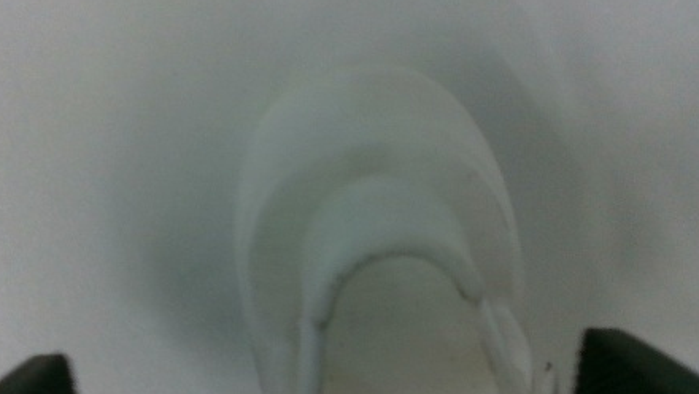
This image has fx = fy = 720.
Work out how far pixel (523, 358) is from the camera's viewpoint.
Around 138 mm
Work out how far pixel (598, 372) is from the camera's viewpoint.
Around 116 mm
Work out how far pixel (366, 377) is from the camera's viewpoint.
Around 123 mm
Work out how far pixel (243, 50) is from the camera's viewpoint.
Around 119 mm
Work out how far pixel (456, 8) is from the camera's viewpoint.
Around 119 mm
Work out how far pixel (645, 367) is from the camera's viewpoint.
Around 103 mm
